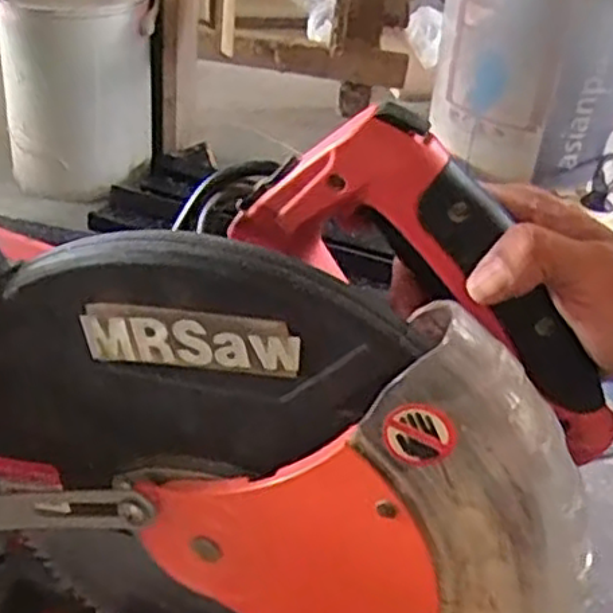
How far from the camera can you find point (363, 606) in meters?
0.334

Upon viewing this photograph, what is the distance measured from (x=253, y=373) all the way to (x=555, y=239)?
134 millimetres

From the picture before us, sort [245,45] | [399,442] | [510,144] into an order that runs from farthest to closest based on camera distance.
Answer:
[245,45]
[510,144]
[399,442]

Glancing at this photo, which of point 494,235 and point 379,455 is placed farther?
point 494,235

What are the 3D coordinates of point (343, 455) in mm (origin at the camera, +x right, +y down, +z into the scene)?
(13, 51, 293)

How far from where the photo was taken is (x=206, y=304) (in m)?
0.297

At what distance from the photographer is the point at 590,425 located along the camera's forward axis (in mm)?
393

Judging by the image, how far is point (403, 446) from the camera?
287 mm

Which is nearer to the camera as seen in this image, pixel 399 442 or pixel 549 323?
pixel 399 442

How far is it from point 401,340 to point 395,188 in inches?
3.33

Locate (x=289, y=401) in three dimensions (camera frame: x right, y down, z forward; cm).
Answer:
(-0.6, 3.4, 31.0)

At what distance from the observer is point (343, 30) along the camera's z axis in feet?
3.524

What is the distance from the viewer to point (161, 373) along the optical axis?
0.323 m

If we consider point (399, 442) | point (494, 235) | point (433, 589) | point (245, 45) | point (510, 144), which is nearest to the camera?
point (399, 442)

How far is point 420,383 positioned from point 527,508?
5.9 centimetres

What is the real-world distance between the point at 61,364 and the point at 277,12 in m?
1.237

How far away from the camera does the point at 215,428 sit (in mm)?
330

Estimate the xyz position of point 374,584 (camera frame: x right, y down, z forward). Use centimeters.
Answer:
(2.5, 10.3, 32.5)

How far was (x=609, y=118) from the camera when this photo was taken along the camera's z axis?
0.998 m

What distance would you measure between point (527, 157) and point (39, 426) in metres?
0.783

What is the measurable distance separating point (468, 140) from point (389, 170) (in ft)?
2.380

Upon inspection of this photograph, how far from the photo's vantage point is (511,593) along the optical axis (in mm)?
315

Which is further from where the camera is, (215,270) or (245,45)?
(245,45)
